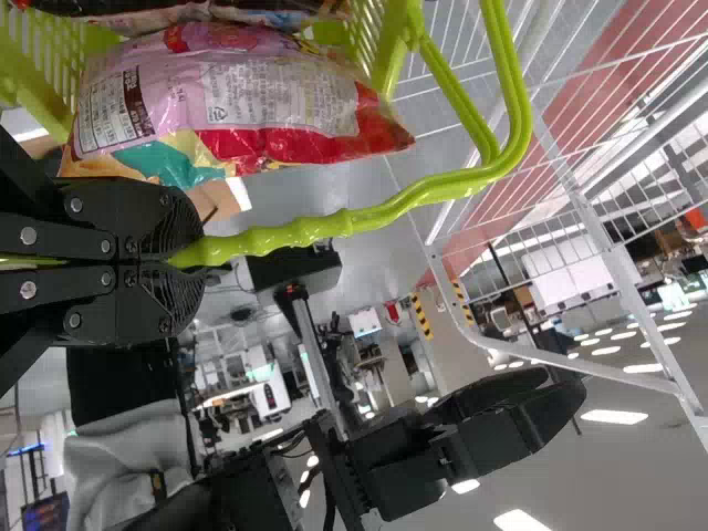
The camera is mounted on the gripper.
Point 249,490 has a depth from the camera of 31.7 cm.
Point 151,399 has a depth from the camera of 158.5 cm.
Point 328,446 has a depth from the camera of 31.1 cm.
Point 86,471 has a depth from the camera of 157.1 cm.
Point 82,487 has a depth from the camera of 158.2 cm.
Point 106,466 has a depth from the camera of 159.1 cm.
